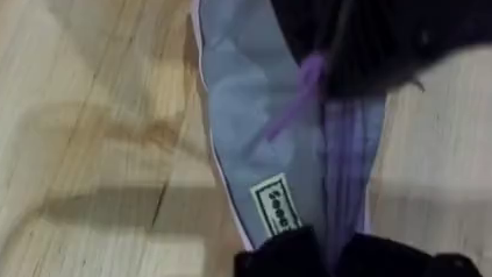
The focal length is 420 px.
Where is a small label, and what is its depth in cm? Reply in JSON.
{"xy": [271, 196], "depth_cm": 20.1}
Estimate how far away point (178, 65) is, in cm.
28.2
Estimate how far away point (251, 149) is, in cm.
20.4
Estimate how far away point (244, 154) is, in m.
0.205
